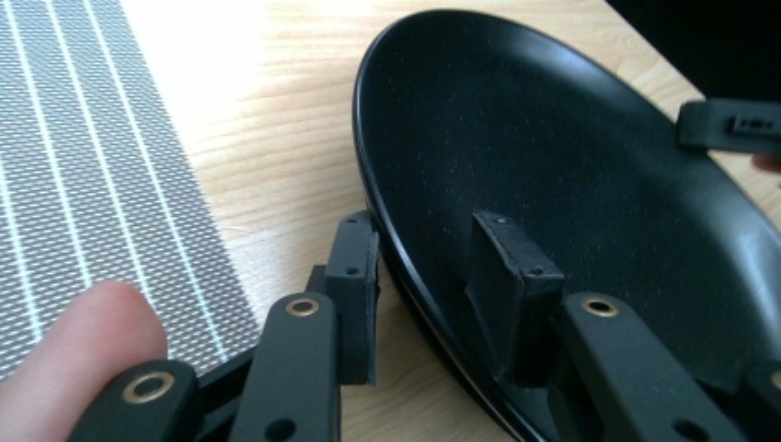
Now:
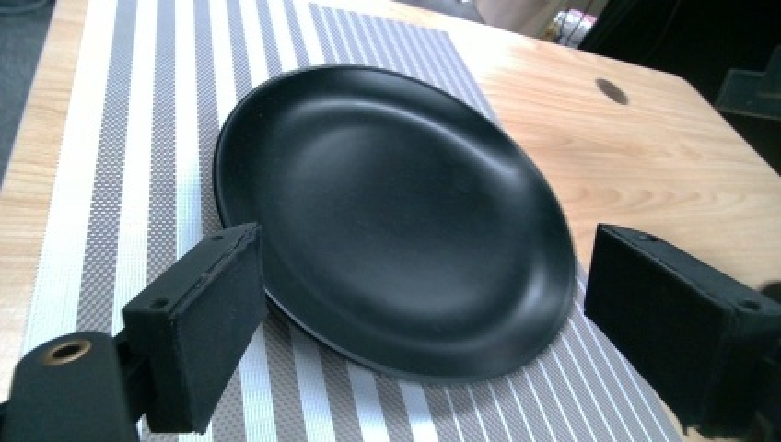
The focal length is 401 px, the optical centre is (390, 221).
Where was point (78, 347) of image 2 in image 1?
on the gripper
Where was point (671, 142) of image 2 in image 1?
out of view
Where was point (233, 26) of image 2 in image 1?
out of view
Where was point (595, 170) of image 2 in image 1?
out of view
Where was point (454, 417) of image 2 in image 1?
out of view
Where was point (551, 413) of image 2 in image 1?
out of view
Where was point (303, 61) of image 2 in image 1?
out of view
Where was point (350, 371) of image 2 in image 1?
out of view
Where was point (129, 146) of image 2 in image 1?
out of view
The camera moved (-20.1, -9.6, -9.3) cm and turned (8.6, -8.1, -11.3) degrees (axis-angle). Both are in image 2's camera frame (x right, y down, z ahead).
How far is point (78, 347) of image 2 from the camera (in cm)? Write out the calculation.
In image 1: it moves with the camera, so can't triangulate
Depth by eye ≈ 5.7 cm
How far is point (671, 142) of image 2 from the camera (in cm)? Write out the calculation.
In image 1: out of view, so can't triangulate
Depth by eye ≈ 47.2 cm
